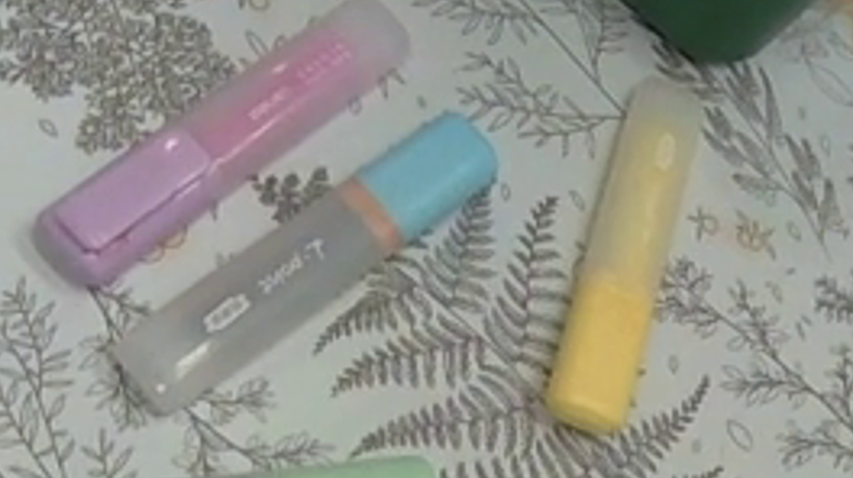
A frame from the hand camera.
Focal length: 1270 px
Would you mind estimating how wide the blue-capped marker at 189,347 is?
2.3cm

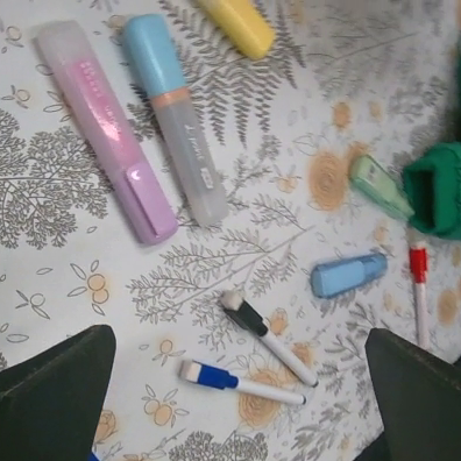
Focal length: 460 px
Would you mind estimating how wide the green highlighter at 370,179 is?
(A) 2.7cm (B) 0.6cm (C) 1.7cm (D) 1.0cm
(A)

